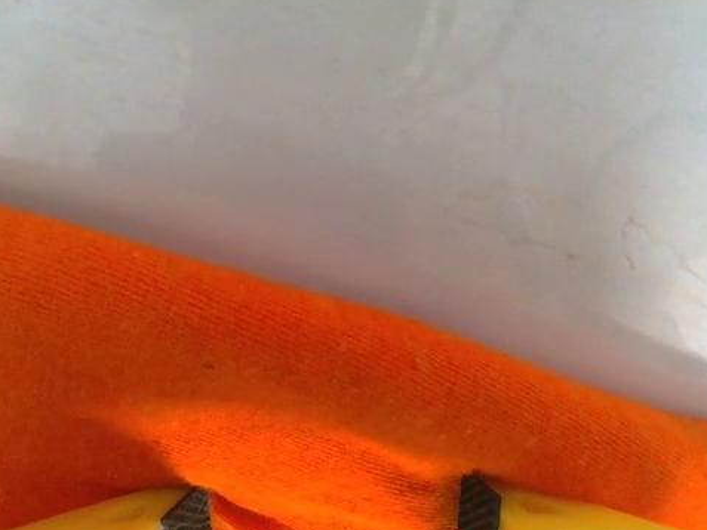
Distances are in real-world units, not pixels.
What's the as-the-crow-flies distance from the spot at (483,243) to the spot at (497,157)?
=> The real-world distance between the spot at (483,243) and the spot at (497,157) is approximately 0.4 inches.
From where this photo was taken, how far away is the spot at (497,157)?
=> The depth of the spot at (497,157) is 2.8 inches.
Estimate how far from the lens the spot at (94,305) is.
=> From where the picture was taken, the spot at (94,305) is about 2.7 inches away.
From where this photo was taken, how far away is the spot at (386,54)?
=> The spot at (386,54) sits 2.6 inches from the camera.
